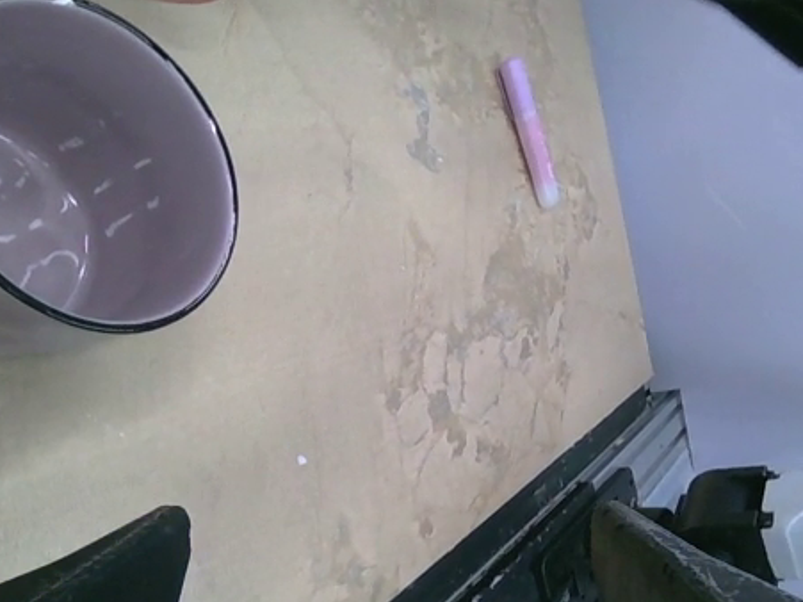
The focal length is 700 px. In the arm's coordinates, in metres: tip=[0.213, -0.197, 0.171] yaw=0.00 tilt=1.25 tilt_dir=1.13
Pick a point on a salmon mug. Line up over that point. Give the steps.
Salmon mug: at (45, 180)
Where the gripper would land: (41, 525)
Gap right in the picture ≈ -0.016 m
Gap up in the picture ≈ 0.124 m
Picture right, in the arm's axes = (cos(yaw), sin(yaw)) = (cos(0.00), sin(0.00)) = (1.000, 0.000)
Picture up, in the arm's axes = (-sin(yaw), cos(yaw)) = (0.000, 1.000)
Move = gap right × picture right + gap up × picture up = -0.016 × (1.000, 0.000) + 0.124 × (0.000, 1.000) = (-0.016, 0.124) m
New position = tip + move = (0.213, -0.197) + (-0.016, 0.124) = (0.197, -0.073) m
Length of the move = √((-0.016)² + 0.124²) = 0.125 m
Already lined up (within 0.02 m)? 0.125 ≥ 0.02, so no
